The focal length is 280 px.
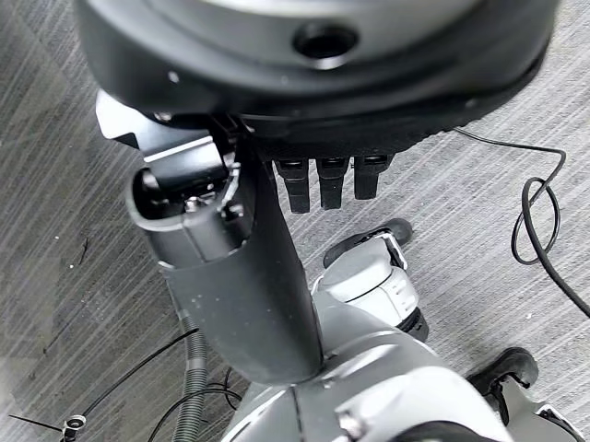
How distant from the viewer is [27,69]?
2.716ft

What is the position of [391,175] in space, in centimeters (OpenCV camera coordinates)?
(19.8, -11.3, 57.2)

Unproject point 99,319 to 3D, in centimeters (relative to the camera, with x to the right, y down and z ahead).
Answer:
(-55.6, 25.5, 79.1)

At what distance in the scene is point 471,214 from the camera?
540 millimetres

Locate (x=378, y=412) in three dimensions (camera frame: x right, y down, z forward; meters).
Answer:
(0.031, 0.069, 0.105)

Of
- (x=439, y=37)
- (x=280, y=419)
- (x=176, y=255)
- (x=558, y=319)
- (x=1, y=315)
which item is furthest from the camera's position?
(x=1, y=315)

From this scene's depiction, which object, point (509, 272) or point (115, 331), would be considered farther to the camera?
point (115, 331)

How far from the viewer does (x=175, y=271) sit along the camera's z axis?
0.072m

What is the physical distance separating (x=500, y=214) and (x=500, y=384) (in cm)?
32.1

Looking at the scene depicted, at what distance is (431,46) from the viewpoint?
45 millimetres

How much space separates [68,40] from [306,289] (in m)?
1.077

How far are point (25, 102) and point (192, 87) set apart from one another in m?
1.180

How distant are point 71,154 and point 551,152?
3.717ft

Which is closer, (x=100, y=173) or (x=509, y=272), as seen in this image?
(x=509, y=272)

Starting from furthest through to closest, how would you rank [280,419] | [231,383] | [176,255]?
[231,383] → [280,419] → [176,255]

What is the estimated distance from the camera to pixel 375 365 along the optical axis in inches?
4.88

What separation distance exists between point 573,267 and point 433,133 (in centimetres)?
65.1

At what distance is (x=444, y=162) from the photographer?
0.545 metres

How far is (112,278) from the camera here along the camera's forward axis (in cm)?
76.7

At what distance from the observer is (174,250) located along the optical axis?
67 millimetres

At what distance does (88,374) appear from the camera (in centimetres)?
81.6

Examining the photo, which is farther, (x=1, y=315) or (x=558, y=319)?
(x=1, y=315)

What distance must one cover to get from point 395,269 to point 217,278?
0.856 feet
